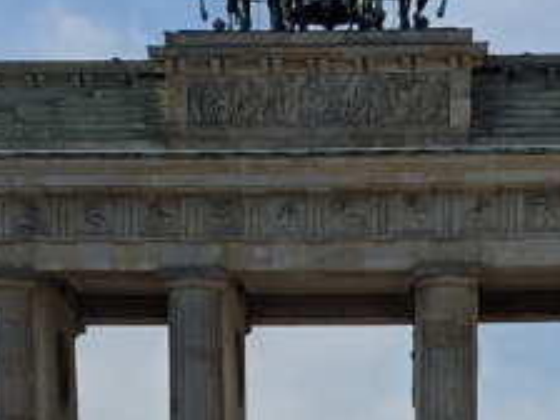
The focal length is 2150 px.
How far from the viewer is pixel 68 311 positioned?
50321 millimetres

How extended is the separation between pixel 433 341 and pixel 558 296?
7116 millimetres

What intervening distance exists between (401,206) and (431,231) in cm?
81

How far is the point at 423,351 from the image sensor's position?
147ft

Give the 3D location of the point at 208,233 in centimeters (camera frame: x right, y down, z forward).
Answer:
(-146, 49, 4454)

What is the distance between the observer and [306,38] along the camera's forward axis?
44.4 metres

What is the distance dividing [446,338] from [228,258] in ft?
15.7

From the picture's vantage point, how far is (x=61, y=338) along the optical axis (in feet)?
164

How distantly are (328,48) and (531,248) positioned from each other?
5.84 m

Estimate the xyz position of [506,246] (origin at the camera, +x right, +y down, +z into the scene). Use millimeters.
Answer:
(4655, 743, 44158)

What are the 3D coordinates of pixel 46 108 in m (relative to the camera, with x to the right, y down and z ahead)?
(-4.92, -2.14, 45.56)

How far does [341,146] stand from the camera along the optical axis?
44.4 meters

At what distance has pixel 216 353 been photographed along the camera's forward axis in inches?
1766

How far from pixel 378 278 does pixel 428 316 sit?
2.42 meters

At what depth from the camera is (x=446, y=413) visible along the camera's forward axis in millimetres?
44663

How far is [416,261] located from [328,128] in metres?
3.30

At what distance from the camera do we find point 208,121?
147ft

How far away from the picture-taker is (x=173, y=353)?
45.0 meters
